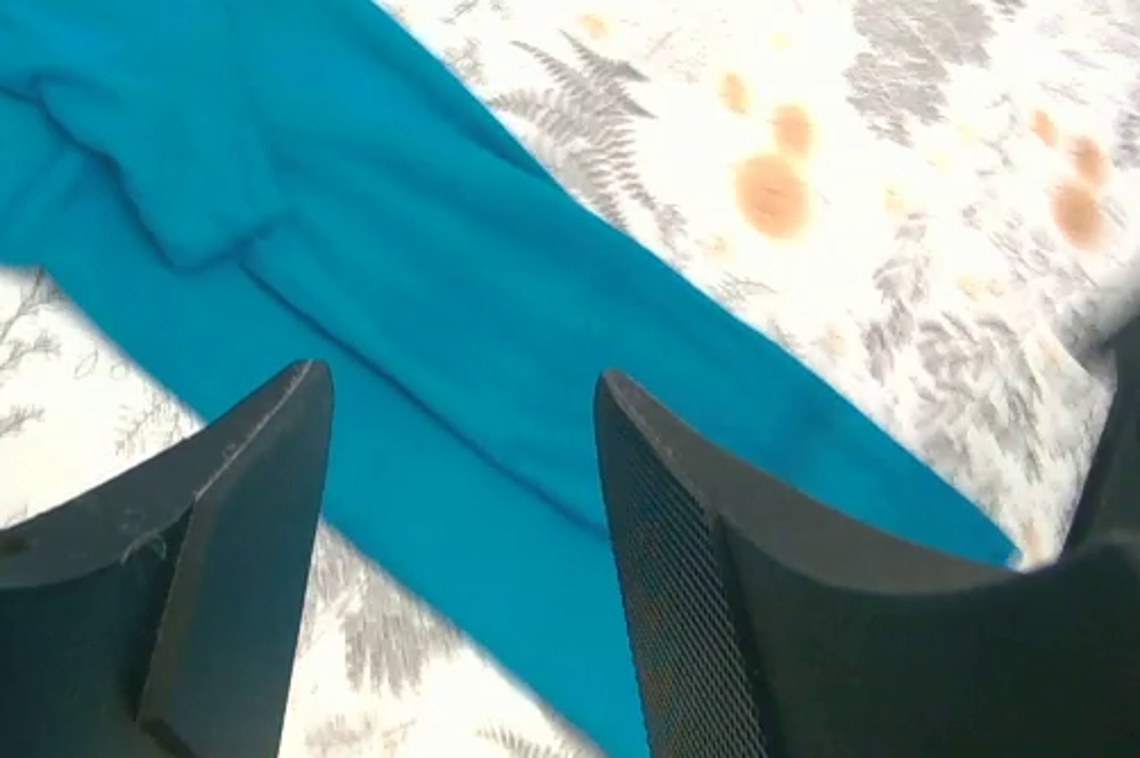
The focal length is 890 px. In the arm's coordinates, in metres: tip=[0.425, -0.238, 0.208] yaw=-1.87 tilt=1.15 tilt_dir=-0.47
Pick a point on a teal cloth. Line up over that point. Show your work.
Teal cloth: at (39, 19)
Where the gripper would land: (264, 442)
Gap right in the image ≈ -0.091 m
Gap up in the image ≈ 0.142 m
Image right, in the arm's axes = (cos(yaw), sin(yaw)) = (cos(-1.87), sin(-1.87)) = (-0.295, -0.956)
Image up, in the arm's axes = (-sin(yaw), cos(yaw)) = (0.956, -0.295)
Move = gap right × image right + gap up × image up = -0.091 × (-0.295, -0.956) + 0.142 × (0.956, -0.295) = (0.163, 0.045) m
New position = tip + move = (0.425, -0.238) + (0.163, 0.045) = (0.588, -0.193) m
Length of the move = √(0.163² + 0.045²) = 0.169 m
Lined up already (within 0.02 m)? 0.169 ≥ 0.02, so no
